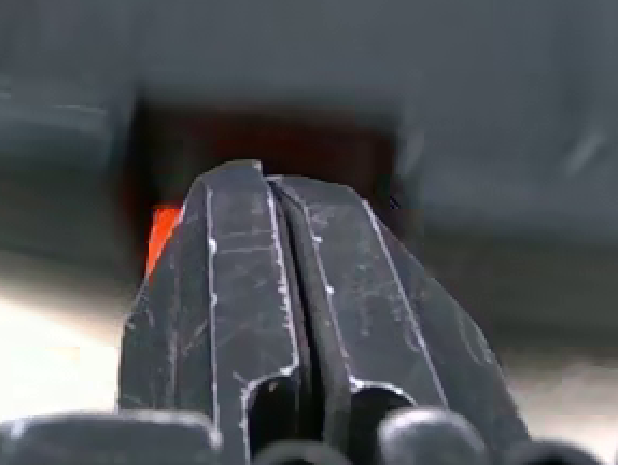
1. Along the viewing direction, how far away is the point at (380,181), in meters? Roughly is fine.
It's roughly 0.11 meters from the lens.
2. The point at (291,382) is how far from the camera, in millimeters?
Somewhere near 63 millimeters.
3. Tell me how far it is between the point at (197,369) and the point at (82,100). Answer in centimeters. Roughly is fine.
Looks like 6 centimeters.
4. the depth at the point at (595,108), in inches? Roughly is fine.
5 inches or so.
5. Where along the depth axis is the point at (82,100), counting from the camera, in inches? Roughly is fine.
The depth is 4 inches.
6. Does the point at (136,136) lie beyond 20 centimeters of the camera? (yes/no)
no
